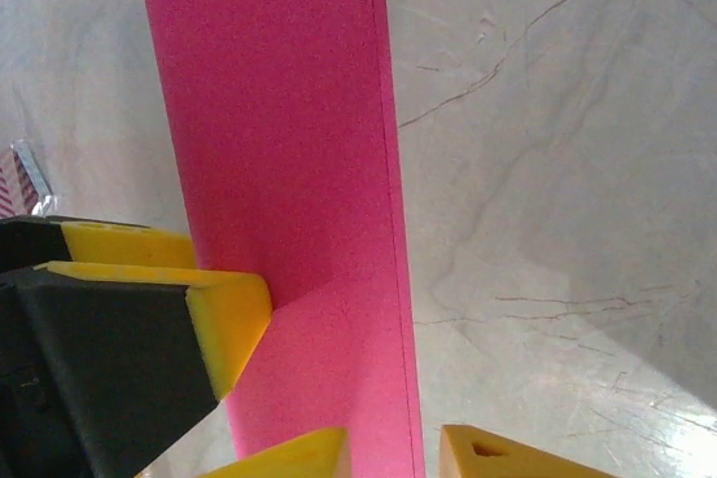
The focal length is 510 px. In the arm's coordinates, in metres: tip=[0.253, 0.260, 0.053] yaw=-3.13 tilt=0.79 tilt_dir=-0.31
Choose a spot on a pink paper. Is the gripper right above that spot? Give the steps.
Pink paper: at (271, 39)
Where the gripper would land: (518, 375)
Gap right in the image ≈ -0.079 m
Gap up in the image ≈ 0.086 m
Image right, in the arm's axes = (cos(yaw), sin(yaw)) = (cos(-3.13), sin(-3.13)) = (-1.000, -0.012)
Image up, in the arm's axes = (-sin(yaw), cos(yaw)) = (0.012, -1.000)
Move = gap right × image right + gap up × image up = -0.079 × (-1.000, -0.012) + 0.086 × (0.012, -1.000) = (0.080, -0.085) m
Target = tip + move = (0.253, 0.260) + (0.080, -0.085) = (0.333, 0.175) m
Length of the move = √(0.080² + (-0.085)²) = 0.117 m
Lined up (within 0.02 m)? 0.117 ≥ 0.02, so no
